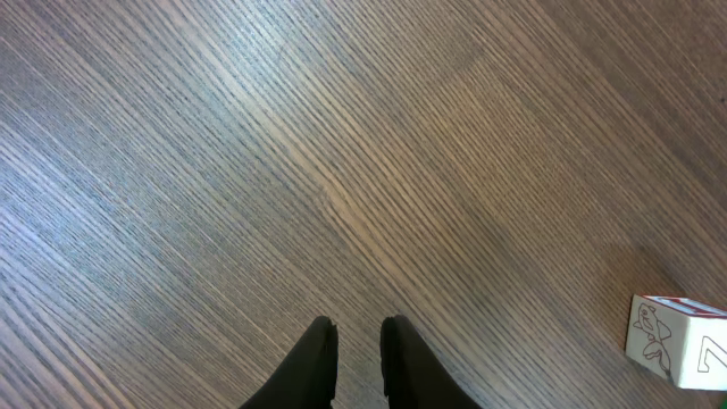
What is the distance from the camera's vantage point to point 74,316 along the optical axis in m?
0.161

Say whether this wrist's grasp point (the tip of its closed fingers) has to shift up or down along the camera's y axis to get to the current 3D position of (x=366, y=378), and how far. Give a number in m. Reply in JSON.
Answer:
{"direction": "down", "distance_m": 0.047}

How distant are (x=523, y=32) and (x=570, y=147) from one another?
0.185 feet

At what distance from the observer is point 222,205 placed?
0.162 meters

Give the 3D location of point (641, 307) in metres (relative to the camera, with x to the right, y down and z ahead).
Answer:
(0.128, 0.047, 0.170)

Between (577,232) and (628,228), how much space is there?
0.084 ft

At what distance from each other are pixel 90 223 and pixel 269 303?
0.279 ft

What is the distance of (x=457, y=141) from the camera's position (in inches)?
6.54

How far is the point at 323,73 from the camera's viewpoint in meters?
0.160

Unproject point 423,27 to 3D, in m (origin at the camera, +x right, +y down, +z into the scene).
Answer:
(0.026, -0.078, 0.161)

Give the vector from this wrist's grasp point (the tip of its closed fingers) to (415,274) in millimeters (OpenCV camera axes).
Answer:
(24, -2, 74)

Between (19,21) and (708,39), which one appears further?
(708,39)

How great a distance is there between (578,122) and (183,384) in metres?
0.217

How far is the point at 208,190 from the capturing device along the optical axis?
161 mm

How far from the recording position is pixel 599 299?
6.93 inches

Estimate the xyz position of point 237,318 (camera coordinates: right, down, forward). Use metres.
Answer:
(-0.057, 0.051, 0.165)

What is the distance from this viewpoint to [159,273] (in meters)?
0.162

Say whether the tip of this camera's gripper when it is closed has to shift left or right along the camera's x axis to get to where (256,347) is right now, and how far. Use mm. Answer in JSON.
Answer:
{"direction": "left", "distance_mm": 48}

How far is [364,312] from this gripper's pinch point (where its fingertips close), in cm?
7.5

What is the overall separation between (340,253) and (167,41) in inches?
4.62

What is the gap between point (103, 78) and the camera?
155mm

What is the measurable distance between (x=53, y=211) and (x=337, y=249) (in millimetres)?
123

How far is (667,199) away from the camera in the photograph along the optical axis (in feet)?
0.572
